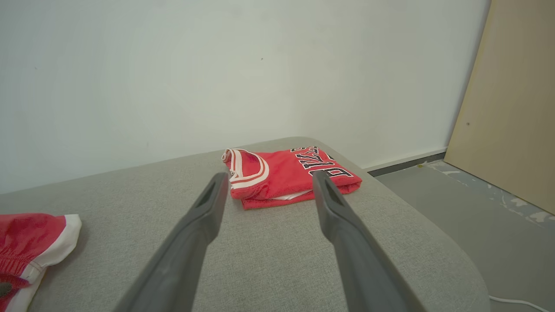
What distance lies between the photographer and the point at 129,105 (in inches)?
22.24

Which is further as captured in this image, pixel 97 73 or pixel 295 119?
pixel 295 119

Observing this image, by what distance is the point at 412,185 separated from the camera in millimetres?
858

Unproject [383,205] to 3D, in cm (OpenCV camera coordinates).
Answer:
(16.4, 5.1, 32.9)

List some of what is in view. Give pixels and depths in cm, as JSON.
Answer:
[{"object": "jersey", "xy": [285, 178], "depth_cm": 34.3}, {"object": "light wooden panel", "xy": [512, 108], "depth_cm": 71.8}]

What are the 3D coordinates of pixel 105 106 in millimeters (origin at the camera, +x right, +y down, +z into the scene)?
(-456, -175, 549)

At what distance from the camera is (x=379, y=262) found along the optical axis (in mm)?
65

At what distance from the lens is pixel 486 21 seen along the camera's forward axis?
717 millimetres

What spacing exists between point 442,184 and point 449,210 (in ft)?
0.58

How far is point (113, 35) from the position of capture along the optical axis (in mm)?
492

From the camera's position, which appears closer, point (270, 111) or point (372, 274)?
point (372, 274)

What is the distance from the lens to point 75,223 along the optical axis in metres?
0.28

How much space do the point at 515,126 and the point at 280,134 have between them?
84.8 centimetres

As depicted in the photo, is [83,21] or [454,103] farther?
[454,103]

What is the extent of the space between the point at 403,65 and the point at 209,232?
90.5cm

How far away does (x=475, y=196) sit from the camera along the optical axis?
775mm

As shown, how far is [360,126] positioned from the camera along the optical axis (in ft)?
2.63

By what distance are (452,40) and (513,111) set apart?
33.9cm
